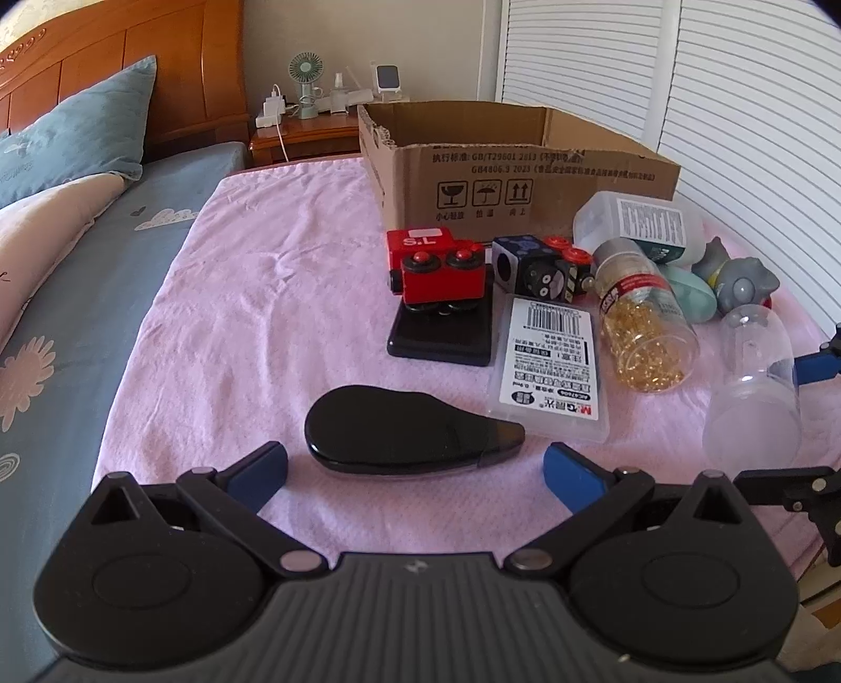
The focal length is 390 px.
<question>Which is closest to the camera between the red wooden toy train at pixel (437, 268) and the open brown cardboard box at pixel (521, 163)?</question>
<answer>The red wooden toy train is closer to the camera.</answer>
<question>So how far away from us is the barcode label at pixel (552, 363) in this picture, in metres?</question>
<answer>It's 0.177 metres away.</answer>
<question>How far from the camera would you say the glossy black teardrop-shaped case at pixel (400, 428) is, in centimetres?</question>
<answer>14.8 centimetres.</answer>
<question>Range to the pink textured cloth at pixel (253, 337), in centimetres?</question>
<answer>Estimated at 20.5 centimetres.</answer>
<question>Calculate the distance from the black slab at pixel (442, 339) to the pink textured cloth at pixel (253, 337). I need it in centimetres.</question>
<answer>I get 10.4 centimetres.</answer>
